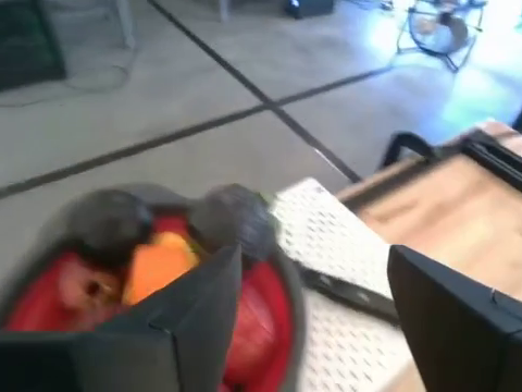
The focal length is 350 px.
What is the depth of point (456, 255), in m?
0.560
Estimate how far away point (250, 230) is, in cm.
23.2
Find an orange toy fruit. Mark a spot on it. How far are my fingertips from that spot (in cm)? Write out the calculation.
Where the fingertips would meet: at (321, 261), depth ≈ 11.0 cm
Orange toy fruit: at (161, 261), depth ≈ 24.4 cm
Forward = object depth - fingertip depth = 24.4 - 11.0 = 13.4 cm
Right of the fingertips ≈ -9.8 cm
Down from the fingertips ≈ 2.4 cm
Total distance = sqrt(forward^2 + right^2 + down^2) = sqrt(13.4^2 + (-9.8)^2 + 2.4^2) = 16.8 cm
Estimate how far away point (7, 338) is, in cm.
3.4
